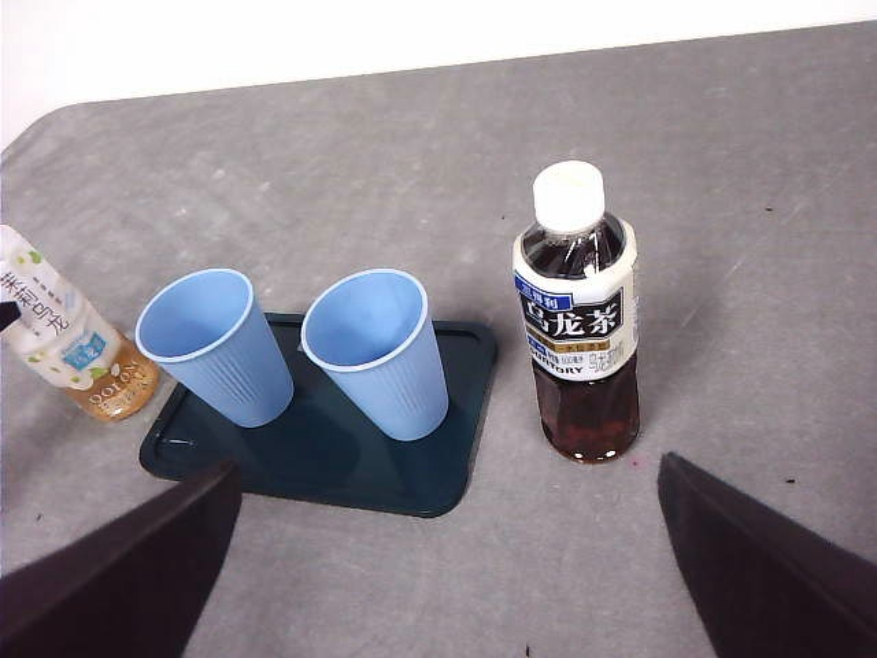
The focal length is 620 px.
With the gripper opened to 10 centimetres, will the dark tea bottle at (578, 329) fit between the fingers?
yep
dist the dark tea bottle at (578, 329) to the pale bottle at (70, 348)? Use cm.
36.8 centimetres
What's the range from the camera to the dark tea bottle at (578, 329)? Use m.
0.296 metres
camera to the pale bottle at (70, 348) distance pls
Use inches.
17.6 inches
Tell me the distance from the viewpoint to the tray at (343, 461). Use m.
0.440 metres
